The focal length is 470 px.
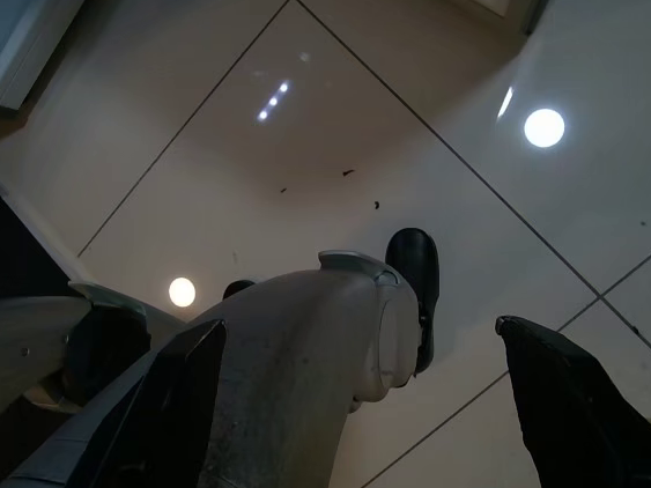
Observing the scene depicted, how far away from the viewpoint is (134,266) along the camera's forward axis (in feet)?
2.48

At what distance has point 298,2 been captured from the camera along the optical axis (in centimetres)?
67.2

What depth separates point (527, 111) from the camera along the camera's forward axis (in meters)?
0.60

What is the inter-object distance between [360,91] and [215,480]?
611 millimetres

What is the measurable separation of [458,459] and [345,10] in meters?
0.64

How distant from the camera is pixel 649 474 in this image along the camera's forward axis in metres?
0.07

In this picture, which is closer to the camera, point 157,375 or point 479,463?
point 157,375

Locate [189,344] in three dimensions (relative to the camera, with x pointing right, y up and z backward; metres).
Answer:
(-0.028, -0.020, -0.095)

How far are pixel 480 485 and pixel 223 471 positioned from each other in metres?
0.62

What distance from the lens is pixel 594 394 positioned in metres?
0.08

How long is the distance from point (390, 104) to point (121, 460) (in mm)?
631

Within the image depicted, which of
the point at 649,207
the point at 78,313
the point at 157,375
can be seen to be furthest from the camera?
the point at 649,207

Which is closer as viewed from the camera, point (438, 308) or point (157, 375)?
point (157, 375)

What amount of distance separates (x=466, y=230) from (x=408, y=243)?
0.276 feet

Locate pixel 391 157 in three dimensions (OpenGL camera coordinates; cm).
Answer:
(9.2, 12.0, -64.9)

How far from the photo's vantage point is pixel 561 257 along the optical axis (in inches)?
23.60

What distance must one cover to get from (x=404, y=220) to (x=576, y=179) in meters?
0.22

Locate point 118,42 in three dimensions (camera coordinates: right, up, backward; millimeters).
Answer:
(-336, 328, -757)

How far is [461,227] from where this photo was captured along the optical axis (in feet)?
2.06

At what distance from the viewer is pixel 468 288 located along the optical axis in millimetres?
627

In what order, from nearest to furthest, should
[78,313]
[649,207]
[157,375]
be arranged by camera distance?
[157,375] → [78,313] → [649,207]

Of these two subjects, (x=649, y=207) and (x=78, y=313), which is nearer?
(x=78, y=313)

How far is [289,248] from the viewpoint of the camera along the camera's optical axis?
2.258 feet
